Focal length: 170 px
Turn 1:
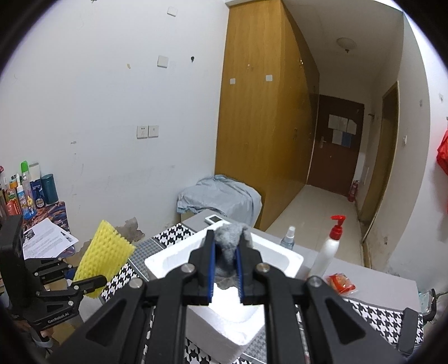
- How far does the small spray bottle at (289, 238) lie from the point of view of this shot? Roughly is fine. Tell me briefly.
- Roughly 0.4 meters.
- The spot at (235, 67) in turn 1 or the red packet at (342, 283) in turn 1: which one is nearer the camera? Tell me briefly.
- The closer one is the red packet at (342, 283) in turn 1.
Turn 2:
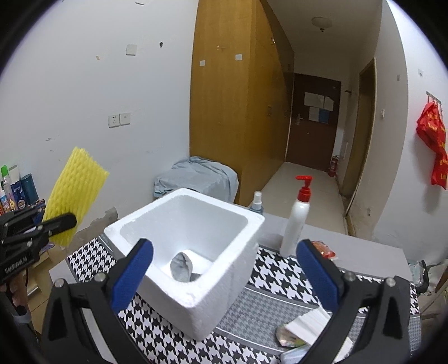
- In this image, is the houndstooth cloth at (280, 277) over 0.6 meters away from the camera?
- No.
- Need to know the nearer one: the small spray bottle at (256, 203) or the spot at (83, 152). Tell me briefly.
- Should be the spot at (83, 152).
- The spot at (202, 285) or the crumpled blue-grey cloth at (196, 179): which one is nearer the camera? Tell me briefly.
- The closer one is the spot at (202, 285).
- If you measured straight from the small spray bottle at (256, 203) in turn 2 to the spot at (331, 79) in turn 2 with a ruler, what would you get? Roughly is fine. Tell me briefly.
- About 3.8 meters.
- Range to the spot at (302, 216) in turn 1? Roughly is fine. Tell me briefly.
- It's roughly 2.3 meters from the lens.
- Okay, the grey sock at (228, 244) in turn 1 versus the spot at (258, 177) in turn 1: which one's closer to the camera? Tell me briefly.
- It's the grey sock at (228, 244) in turn 1.
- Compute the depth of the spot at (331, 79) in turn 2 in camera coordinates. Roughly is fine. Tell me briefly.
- Estimated at 2.5 meters.
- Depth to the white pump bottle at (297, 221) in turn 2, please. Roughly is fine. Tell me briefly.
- I'd say 0.3 meters.
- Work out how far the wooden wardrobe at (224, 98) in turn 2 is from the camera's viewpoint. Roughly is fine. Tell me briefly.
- The camera is 1.3 meters from the wooden wardrobe at (224, 98) in turn 2.
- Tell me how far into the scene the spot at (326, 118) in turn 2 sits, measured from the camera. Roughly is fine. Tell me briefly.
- The depth is 2.9 meters.
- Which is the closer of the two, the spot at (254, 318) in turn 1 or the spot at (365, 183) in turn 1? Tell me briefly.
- Looks like the spot at (254, 318) in turn 1.
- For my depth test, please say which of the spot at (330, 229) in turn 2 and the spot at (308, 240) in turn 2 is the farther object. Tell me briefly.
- The spot at (330, 229) in turn 2 is farther.
